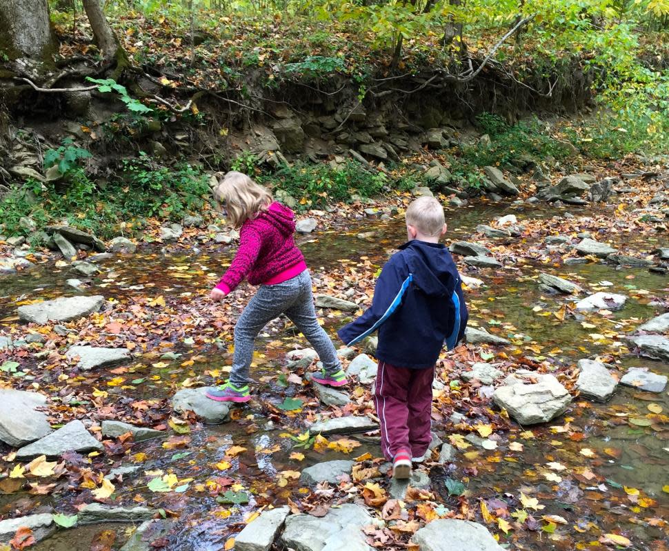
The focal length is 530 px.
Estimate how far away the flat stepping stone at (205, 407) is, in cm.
363.1
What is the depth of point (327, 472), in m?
2.945
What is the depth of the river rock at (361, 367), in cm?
425.0
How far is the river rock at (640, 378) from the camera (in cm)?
393.2
